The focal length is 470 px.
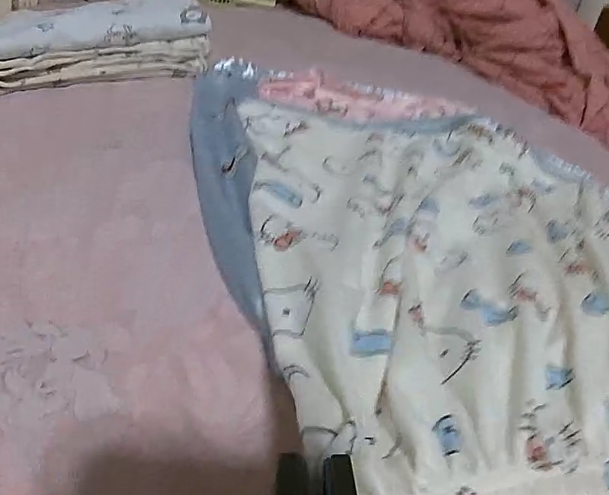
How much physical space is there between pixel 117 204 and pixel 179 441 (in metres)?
0.169

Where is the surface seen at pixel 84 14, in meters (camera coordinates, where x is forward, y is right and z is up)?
(0.450, -0.246, 0.281)

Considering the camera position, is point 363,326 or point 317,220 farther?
point 317,220

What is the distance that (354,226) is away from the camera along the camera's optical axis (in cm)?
26.3

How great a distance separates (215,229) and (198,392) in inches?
4.26

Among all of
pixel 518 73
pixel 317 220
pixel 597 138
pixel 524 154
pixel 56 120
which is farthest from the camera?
pixel 518 73

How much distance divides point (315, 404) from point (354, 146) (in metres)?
0.244

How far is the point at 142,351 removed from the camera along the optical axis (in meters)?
0.193

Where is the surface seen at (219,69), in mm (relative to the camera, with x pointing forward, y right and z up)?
(492, -92, 201)

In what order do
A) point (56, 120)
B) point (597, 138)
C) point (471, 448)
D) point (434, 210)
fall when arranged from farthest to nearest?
point (597, 138) > point (56, 120) > point (434, 210) > point (471, 448)

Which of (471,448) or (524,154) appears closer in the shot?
(471,448)

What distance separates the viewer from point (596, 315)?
0.261 metres

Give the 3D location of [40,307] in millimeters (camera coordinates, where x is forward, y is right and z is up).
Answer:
(202, -129, -24)

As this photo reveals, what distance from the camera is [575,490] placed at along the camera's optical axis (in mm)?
161

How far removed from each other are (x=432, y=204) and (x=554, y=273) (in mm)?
96

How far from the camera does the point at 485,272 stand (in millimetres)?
259

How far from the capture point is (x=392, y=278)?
23.2cm

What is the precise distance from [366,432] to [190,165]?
0.238 metres

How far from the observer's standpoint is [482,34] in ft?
2.866

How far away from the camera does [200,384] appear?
0.186 m

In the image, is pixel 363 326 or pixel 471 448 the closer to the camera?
pixel 471 448

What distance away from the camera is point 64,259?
0.756ft

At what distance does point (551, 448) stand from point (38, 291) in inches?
10.11
